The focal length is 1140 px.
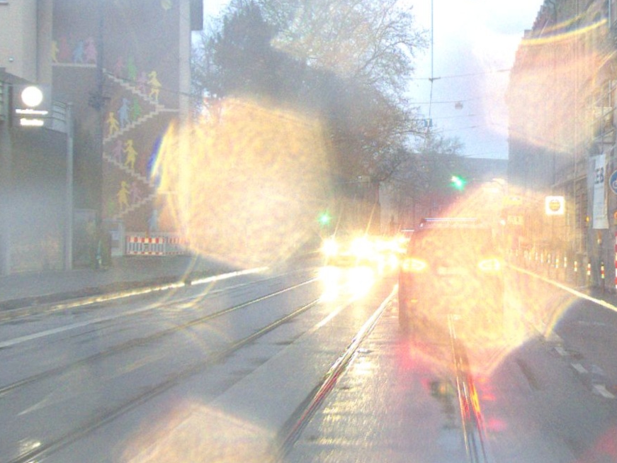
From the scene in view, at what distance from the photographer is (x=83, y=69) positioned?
62.6 m

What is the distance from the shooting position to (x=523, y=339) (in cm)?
1778

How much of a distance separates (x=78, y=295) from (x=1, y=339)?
1141cm

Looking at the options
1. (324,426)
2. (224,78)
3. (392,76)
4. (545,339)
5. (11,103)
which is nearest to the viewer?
(324,426)

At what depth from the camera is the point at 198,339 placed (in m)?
17.0

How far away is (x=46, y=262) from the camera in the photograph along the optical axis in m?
39.6

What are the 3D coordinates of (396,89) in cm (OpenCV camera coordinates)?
(340, -526, 4451)

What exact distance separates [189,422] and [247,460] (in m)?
1.44

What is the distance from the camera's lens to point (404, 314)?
61.6 ft

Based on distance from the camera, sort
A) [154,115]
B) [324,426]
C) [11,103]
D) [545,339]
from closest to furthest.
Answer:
1. [324,426]
2. [545,339]
3. [11,103]
4. [154,115]

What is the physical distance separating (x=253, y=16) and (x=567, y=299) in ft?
105

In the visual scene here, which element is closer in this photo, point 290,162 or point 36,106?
point 36,106

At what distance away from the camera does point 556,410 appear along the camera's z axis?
9.94m

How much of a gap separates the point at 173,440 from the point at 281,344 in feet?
24.2

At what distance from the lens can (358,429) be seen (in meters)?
9.30

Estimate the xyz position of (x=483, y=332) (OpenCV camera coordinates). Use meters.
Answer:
(2.86, 1.57, 18.57)

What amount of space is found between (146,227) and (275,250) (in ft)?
23.2

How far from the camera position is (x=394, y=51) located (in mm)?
44384

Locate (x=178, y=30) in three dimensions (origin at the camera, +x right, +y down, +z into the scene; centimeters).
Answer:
(-692, -1027, 6302)

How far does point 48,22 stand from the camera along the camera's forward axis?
62.5 meters

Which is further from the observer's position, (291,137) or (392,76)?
(291,137)

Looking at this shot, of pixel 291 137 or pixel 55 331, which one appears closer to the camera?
pixel 55 331

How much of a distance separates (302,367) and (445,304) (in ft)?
19.7
